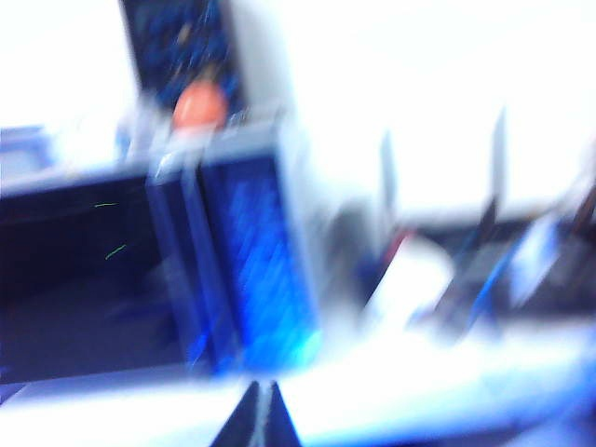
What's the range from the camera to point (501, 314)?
about 50.7 cm
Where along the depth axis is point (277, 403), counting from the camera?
about 8.6 cm
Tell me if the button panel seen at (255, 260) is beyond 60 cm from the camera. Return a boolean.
false
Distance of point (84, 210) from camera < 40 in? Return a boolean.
true
